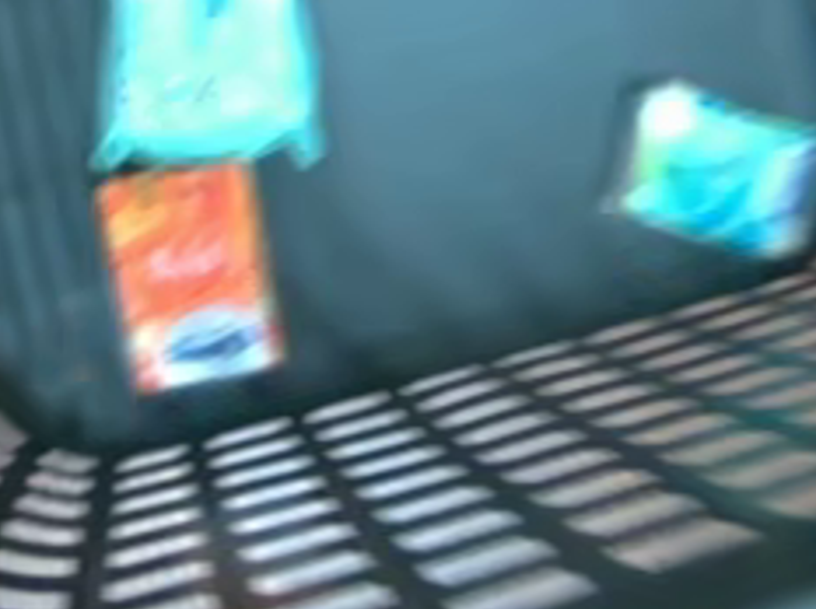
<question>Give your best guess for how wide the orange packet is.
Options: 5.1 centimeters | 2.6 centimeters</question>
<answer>5.1 centimeters</answer>
